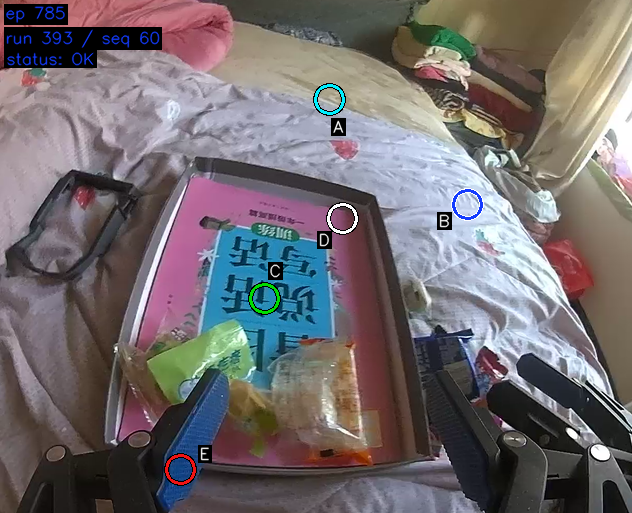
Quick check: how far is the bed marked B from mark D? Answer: around 0.309 metres
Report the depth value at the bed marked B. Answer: around 0.552 metres
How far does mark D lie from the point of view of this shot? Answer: around 0.381 metres
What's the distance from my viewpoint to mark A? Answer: around 0.767 metres
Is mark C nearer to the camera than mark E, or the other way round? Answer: mark E
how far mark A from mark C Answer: around 0.670 metres
